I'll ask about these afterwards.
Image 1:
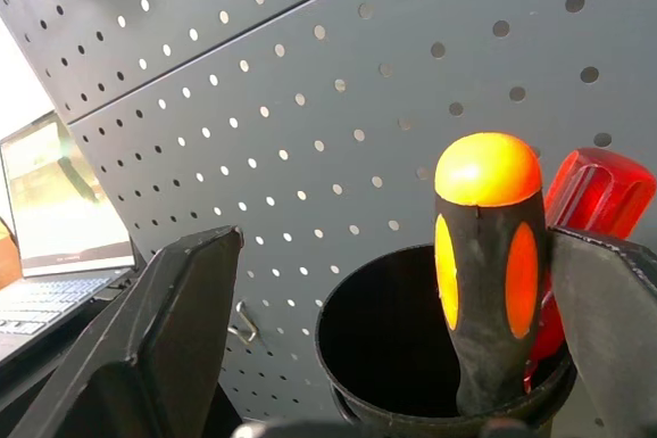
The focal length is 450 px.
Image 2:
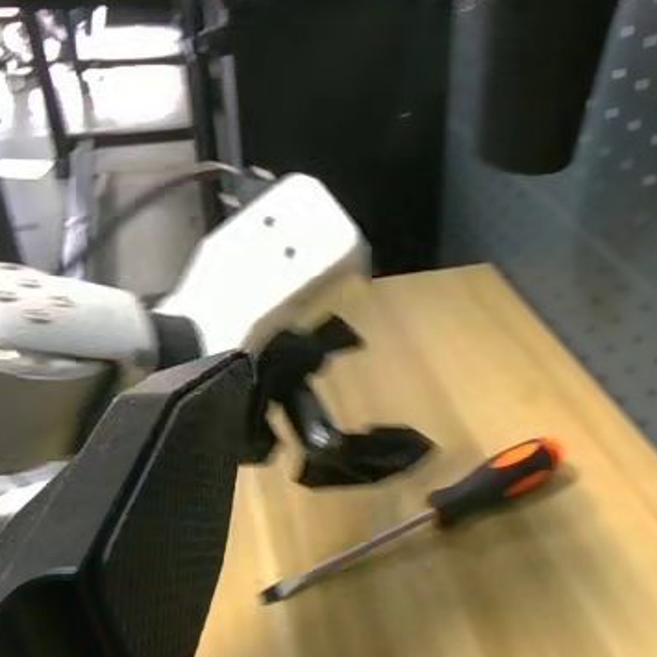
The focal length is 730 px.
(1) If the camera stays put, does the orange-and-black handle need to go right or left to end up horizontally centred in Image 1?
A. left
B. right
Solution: A
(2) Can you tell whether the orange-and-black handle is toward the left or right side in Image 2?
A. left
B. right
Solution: B
